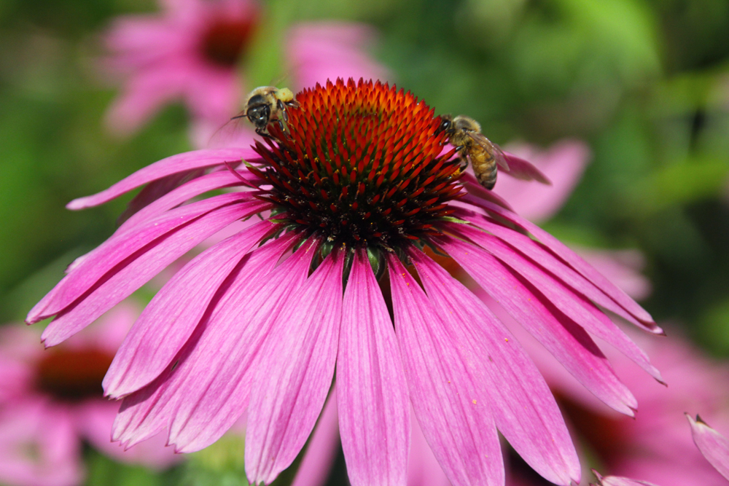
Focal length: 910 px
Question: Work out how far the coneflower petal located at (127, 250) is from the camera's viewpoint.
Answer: about 0.137 m

